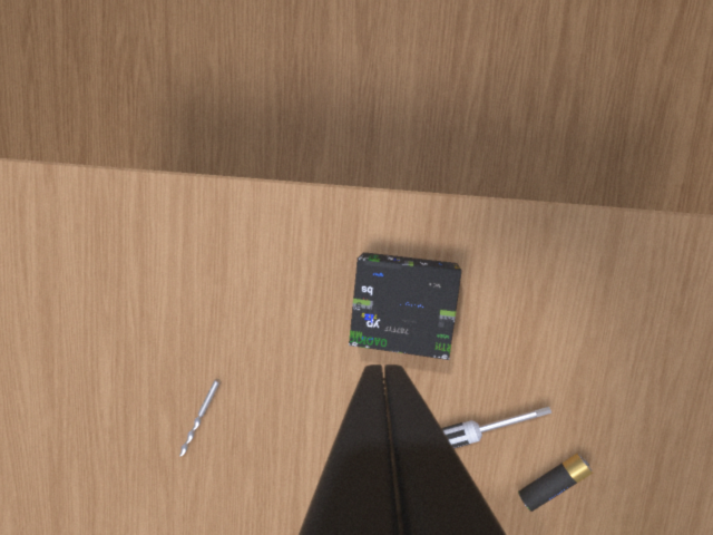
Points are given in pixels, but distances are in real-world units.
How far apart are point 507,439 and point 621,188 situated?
36.52 inches

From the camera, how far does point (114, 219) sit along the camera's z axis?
306 millimetres

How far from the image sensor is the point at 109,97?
113.0 centimetres

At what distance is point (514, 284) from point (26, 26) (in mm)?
1500

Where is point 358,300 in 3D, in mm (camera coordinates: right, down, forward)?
(1, 21, 255)

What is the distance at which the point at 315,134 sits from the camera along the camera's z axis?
3.497 feet

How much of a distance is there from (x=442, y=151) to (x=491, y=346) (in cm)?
83.3

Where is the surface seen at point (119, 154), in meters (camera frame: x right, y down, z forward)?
(-0.668, -0.319, 1.151)

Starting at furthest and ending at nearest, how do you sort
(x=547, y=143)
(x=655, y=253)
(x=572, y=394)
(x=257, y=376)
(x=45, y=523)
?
(x=547, y=143) > (x=45, y=523) > (x=257, y=376) > (x=572, y=394) > (x=655, y=253)

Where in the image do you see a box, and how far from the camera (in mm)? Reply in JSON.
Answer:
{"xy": [404, 304], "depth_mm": 252}

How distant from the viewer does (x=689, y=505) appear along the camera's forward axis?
10.95 inches

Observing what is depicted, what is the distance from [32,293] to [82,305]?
0.045 m

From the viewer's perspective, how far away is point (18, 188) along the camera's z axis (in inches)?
12.34

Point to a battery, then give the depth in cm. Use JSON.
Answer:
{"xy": [555, 482], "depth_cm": 27.5}

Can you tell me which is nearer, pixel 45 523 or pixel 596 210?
pixel 596 210

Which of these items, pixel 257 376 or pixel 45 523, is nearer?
pixel 257 376

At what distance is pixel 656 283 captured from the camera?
0.259 m

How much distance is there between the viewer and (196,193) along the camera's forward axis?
0.294m

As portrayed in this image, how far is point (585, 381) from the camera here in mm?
275
